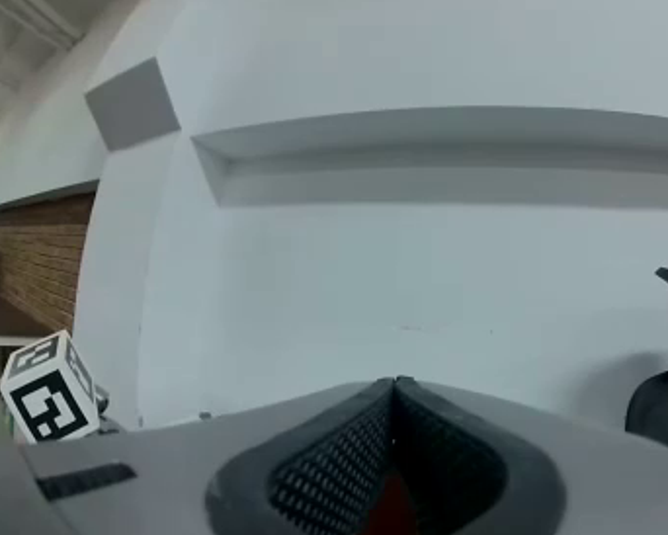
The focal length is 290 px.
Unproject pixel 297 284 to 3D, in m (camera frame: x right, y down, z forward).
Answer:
(-0.087, 0.040, 0.725)

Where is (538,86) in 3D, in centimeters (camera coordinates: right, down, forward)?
(38.0, -34.7, 41.2)

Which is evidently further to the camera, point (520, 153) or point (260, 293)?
point (260, 293)

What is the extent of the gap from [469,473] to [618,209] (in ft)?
2.376

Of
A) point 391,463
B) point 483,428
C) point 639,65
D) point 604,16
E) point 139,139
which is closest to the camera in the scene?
point 483,428

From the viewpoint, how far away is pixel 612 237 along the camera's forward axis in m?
0.458

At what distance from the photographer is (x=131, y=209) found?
726 millimetres

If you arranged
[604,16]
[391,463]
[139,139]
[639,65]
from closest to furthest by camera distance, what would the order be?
[391,463], [639,65], [604,16], [139,139]

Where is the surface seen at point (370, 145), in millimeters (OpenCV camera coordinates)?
(81, -297, 676)

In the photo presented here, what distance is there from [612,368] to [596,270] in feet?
0.707

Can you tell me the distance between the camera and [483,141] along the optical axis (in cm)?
56.9

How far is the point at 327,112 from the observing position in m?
0.573

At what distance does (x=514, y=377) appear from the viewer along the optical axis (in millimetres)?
518

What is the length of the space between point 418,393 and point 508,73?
0.625 m

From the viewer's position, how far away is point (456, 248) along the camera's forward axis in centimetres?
59.3

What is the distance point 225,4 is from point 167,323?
36.47 inches

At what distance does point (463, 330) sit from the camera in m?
0.570

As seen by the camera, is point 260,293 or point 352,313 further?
point 260,293

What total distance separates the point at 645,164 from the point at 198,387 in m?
1.294

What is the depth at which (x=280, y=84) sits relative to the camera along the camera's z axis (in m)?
0.633

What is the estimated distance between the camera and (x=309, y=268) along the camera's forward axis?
28.28 inches

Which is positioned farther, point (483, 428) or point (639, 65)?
point (639, 65)

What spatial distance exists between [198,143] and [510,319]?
878mm
